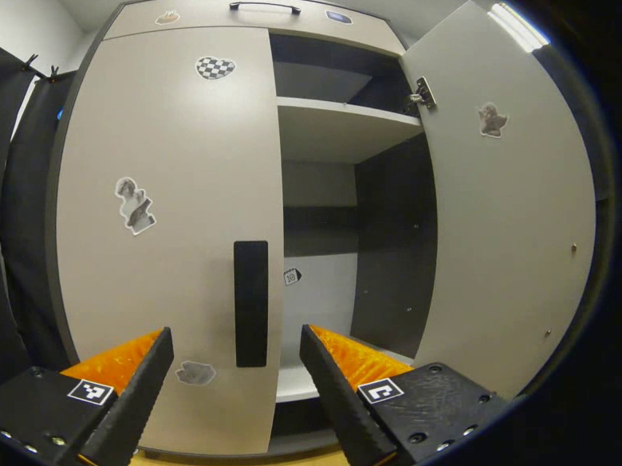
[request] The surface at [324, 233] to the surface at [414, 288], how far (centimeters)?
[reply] 25.3
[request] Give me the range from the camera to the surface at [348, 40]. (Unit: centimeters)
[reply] 29.5
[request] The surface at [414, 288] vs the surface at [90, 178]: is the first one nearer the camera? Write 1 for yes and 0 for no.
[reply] 0
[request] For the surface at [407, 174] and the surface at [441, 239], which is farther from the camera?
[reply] surface at [407, 174]
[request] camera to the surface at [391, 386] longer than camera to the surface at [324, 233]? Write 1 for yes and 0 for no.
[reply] 0
